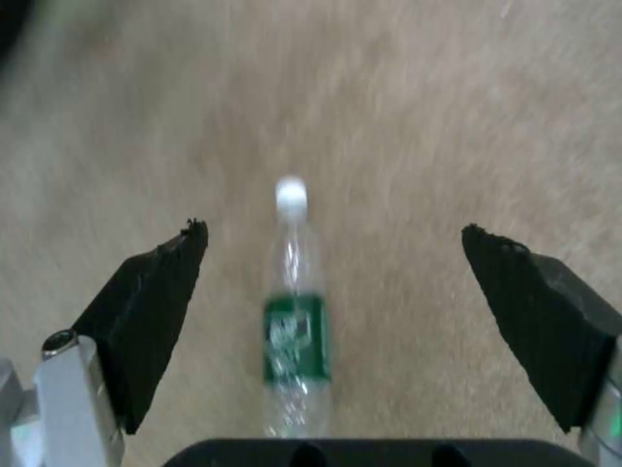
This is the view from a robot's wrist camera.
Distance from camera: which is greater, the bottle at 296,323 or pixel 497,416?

pixel 497,416

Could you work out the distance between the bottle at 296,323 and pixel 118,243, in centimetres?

roughly 20.7 cm

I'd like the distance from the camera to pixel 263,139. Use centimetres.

roughly 35.4 cm

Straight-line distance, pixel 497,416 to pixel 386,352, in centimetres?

roughly 10.9 cm

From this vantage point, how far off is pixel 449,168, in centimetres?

roughly 34.8 cm

